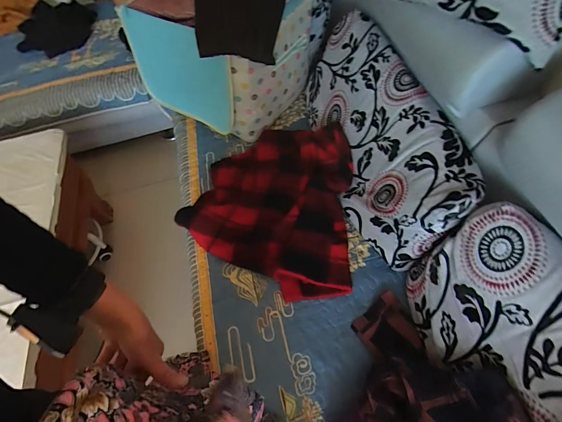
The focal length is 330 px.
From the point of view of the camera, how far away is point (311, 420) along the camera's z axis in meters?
0.655

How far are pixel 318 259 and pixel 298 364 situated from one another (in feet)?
0.818

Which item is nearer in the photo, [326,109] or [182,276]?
[326,109]

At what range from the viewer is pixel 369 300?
782 mm

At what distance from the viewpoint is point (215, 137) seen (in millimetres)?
1088

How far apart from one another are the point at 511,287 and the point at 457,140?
320 mm

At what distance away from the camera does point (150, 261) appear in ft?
5.276

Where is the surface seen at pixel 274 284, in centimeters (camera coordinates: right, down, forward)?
(-1.7, 18.2, 80.9)

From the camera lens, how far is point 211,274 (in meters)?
0.828

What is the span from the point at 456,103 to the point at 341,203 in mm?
364

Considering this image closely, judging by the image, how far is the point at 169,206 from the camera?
1543 millimetres

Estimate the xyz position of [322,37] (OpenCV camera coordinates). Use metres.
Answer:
(0.155, -0.650, 1.217)

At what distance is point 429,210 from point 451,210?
45 mm

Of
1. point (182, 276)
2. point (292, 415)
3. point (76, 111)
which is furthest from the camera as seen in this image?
point (182, 276)

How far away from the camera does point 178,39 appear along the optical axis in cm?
93.2

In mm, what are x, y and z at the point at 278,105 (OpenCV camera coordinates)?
(-9, -348, 1071)

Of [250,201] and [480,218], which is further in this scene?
[250,201]

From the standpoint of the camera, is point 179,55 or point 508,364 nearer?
point 508,364

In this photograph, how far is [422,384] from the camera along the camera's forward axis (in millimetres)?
594

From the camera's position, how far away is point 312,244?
2.728ft

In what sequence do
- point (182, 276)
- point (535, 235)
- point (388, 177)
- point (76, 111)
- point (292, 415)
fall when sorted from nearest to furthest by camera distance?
1. point (535, 235)
2. point (292, 415)
3. point (388, 177)
4. point (76, 111)
5. point (182, 276)

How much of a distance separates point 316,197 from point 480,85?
0.451 meters

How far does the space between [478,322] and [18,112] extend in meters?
1.622
